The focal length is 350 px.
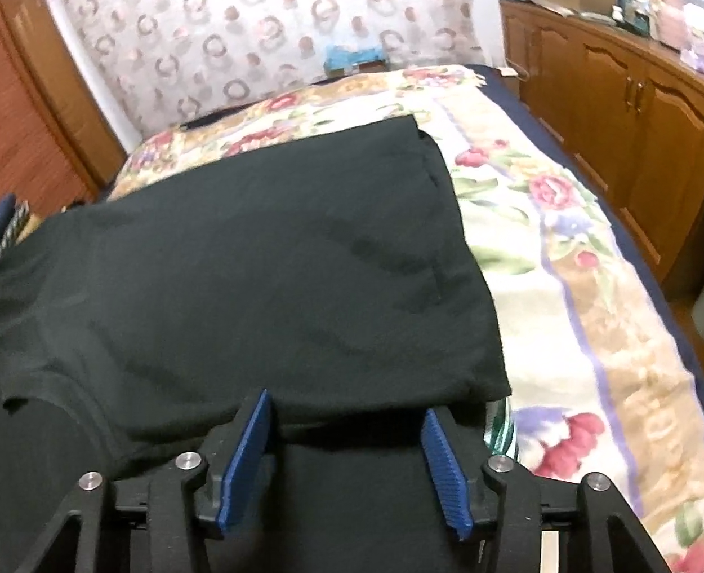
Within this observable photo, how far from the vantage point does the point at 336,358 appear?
13.1 centimetres

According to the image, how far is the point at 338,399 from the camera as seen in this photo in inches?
4.57

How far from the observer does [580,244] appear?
1.566 feet

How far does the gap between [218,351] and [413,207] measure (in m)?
0.12

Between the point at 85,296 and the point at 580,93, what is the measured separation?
160.9 centimetres

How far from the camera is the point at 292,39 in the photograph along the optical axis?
60.21 inches

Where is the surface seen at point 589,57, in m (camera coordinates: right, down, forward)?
(0.888, -0.866, 0.844)

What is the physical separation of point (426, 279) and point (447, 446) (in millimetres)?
78

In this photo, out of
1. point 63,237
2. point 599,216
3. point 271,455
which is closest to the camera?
point 271,455

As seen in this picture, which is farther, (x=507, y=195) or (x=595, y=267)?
(x=507, y=195)

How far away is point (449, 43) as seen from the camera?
1.50 meters

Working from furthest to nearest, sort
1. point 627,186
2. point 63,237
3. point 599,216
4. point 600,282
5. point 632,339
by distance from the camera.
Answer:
point 627,186 > point 599,216 > point 600,282 > point 632,339 > point 63,237

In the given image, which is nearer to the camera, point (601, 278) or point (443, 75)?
point (601, 278)

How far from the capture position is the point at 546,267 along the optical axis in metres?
0.46

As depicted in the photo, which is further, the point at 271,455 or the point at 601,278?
the point at 601,278

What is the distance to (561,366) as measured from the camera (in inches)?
14.30

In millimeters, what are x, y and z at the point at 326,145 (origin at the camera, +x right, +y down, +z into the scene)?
(-18, -102, 236)

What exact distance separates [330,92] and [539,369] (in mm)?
1128

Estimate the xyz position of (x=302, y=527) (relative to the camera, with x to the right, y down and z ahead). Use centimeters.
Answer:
(-1.6, 8.1, 9.6)

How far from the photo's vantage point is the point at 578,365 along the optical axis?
1.174 feet

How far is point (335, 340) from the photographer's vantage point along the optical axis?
13.7cm

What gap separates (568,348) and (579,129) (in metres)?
1.27

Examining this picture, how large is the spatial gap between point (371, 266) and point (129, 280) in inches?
6.78
